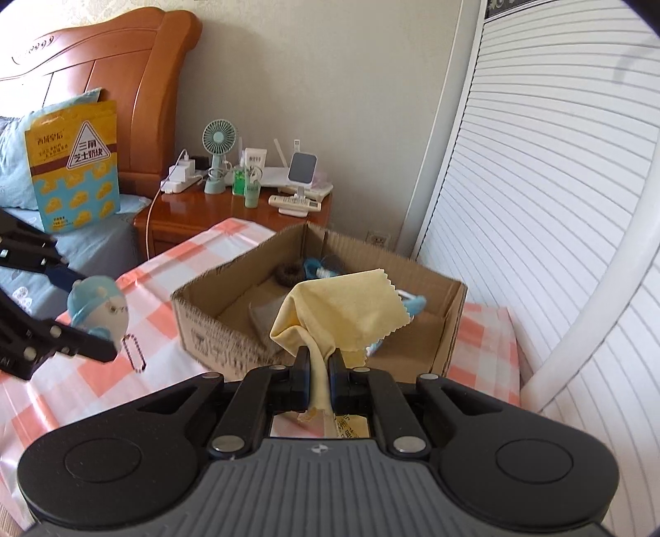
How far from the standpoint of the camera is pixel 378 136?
87.5 cm

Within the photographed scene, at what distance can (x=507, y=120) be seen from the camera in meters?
0.504

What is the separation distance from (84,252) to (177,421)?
0.693 m

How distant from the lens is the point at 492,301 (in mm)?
523

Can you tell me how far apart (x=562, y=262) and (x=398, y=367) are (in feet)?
0.952

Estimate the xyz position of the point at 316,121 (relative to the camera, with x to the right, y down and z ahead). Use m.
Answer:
(-0.014, -0.499, 0.863)

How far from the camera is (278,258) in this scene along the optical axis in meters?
0.417

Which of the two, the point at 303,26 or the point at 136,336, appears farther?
the point at 303,26

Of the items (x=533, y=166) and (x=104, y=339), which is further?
(x=533, y=166)

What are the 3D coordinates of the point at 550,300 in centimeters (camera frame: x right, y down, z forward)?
(33.5, 2.6, 35.5)

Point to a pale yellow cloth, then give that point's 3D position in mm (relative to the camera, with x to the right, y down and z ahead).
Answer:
[346, 306], at (13, 12, 158)

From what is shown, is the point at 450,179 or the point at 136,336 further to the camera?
the point at 450,179

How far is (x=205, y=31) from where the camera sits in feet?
2.216

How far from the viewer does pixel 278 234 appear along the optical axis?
1.307ft

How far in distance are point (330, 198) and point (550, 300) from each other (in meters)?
0.681

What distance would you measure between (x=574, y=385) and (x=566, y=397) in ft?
0.059

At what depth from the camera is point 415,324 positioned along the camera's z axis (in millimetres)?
382

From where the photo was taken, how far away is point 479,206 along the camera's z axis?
623mm
